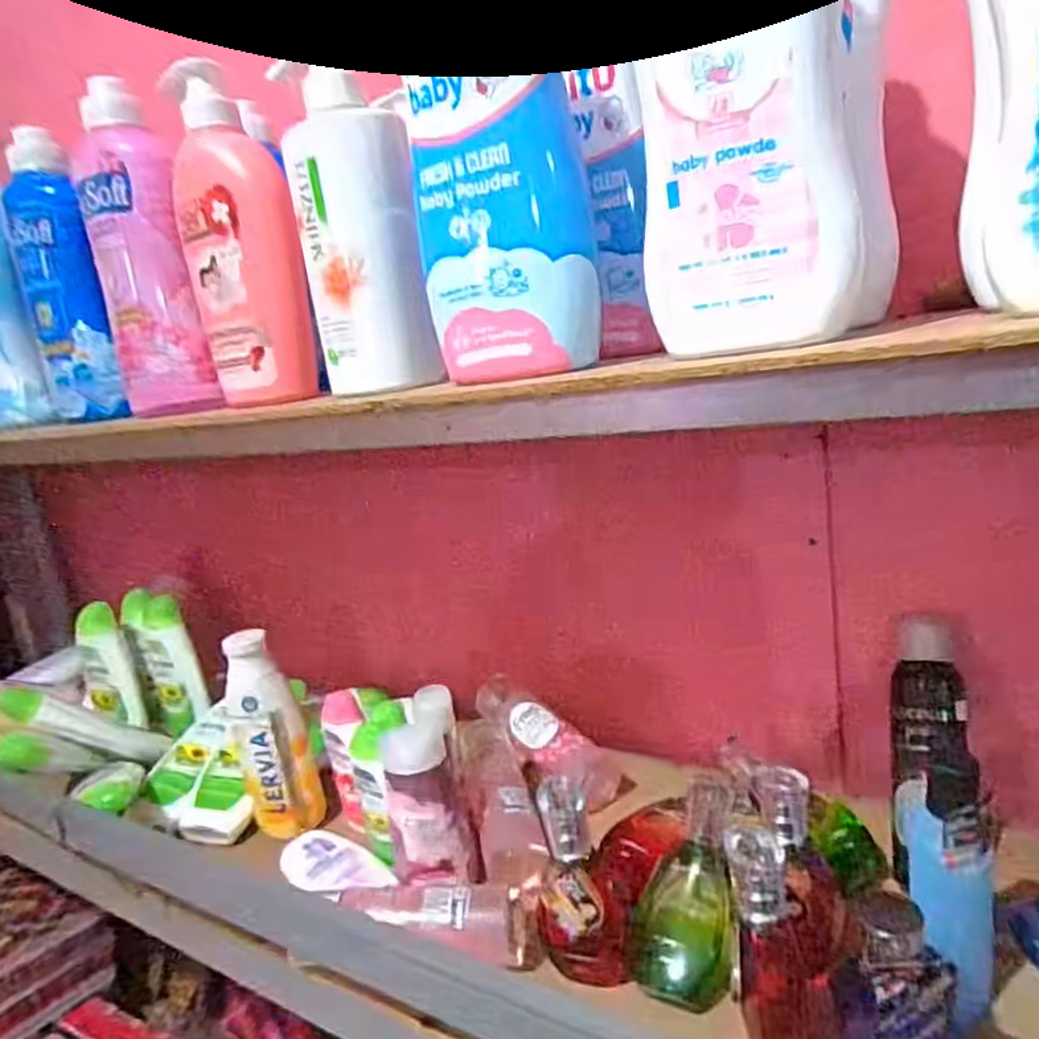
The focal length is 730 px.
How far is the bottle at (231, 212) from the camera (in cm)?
49.3
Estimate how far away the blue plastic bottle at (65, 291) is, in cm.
61.2
